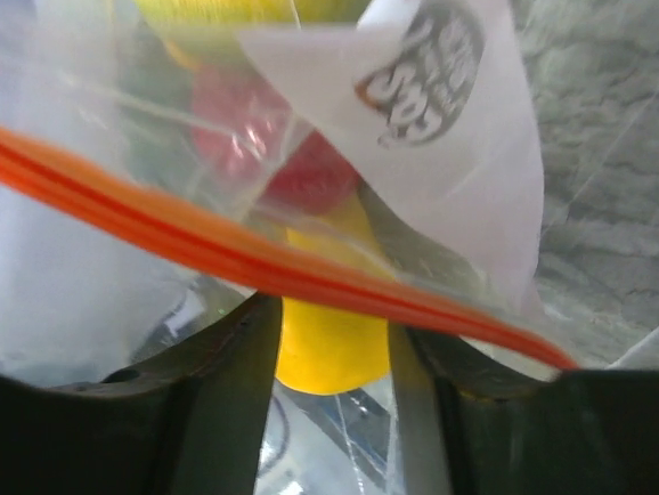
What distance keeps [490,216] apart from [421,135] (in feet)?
0.11

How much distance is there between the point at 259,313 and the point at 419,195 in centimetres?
5.6

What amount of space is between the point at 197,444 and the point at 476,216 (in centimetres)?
9.7

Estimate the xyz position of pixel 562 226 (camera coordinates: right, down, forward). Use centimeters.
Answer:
(7.0, -0.6, 13.0)

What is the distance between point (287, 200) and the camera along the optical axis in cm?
14.8

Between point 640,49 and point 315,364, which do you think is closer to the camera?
point 640,49

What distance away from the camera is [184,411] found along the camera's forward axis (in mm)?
62

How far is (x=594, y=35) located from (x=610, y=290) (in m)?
0.07

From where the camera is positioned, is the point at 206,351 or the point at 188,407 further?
the point at 206,351

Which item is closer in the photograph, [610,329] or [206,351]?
[206,351]

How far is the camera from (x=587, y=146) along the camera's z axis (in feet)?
0.37

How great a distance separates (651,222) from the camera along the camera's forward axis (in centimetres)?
10.9

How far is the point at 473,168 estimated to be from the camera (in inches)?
4.89

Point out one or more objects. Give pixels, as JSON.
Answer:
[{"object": "zip strip", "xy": [203, 241]}]

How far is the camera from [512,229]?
0.434 feet

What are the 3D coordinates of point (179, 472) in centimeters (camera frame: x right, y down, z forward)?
(-2.1, 3.2, 6.4)

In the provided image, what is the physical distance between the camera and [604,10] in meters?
0.09

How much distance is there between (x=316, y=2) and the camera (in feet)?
0.38
